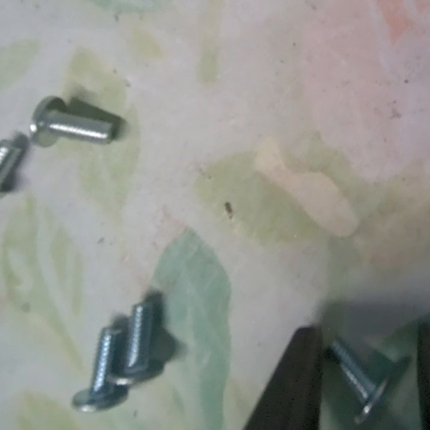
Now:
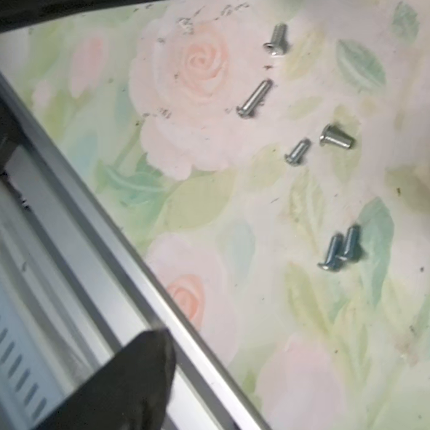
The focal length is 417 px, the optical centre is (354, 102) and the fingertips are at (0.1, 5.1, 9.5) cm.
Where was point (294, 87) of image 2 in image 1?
out of view
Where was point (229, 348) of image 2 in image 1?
out of view
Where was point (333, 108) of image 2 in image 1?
[66, 61]
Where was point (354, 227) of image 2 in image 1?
[149, 298]
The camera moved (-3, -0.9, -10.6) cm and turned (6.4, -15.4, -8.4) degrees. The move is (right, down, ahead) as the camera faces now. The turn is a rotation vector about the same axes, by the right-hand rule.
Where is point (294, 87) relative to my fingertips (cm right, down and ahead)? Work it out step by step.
Match in image 1: out of view, so can't triangulate
Estimated depth: about 24.0 cm
Right of the camera = (x - centre x) * depth / focal length = (294 - 354) * 24.0 / 417 = -3.5 cm
Down from the camera = (y - centre y) * depth / focal length = (87 - 102) * 24.0 / 417 = -0.9 cm
From the fingertips = (right, down, depth) - fingertips = (-3.5, -0.9, 24.0) - (0.1, 5.1, 9.5) = (-3.6, -6.0, 14.5) cm
Between the fingers? no
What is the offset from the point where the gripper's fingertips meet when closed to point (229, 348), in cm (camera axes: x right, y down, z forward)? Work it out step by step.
Match in image 1: out of view, so can't triangulate
Estimated depth: about 23.0 cm
Right of the camera: about -7.0 cm
Down from the camera: about 12.7 cm
From the fingertips = (right, down, depth) - fingertips = (-7.0, 12.7, 23.0) - (0.1, 5.1, 9.5) = (-7.1, 7.6, 13.5) cm
Between the fingers? no
